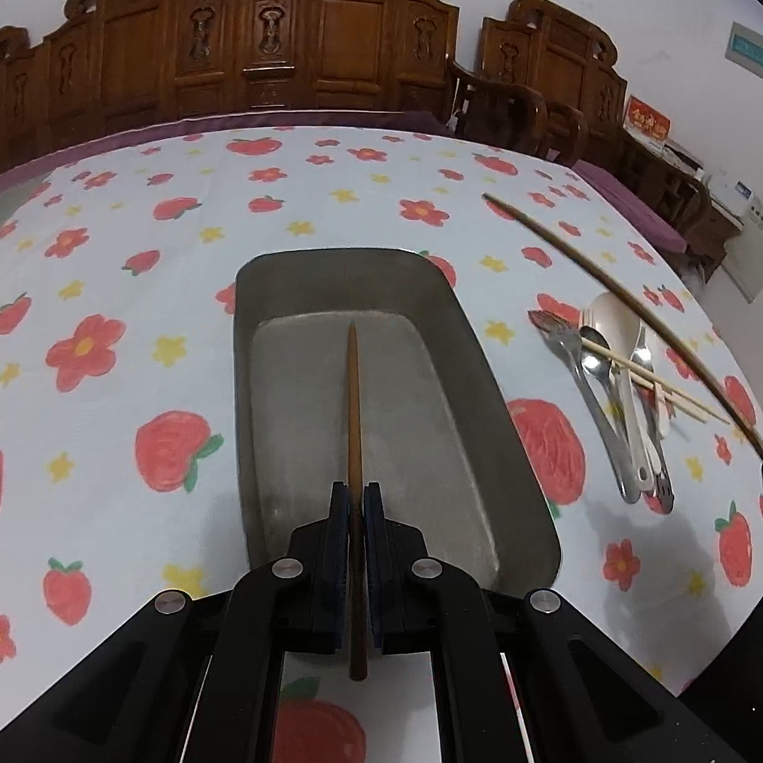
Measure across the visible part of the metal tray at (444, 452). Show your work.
Real span ≈ 14.0 cm
Edges: (236, 426), (510, 419)
Span in pixels = √((510 − 236)² + (426 − 419)²) = 274 px
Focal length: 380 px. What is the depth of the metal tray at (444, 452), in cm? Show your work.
Depth = focal length × real span ÷ span in pixels = 380 × 14.0 ÷ 274 = 19.4 cm
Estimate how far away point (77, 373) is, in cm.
21.0
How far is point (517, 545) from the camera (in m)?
0.166
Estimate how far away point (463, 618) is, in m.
0.063
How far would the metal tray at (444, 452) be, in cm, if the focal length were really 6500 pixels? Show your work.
Depth = focal length × real span ÷ span in pixels = 6500 × 14.0 ÷ 274 = 332.1 cm
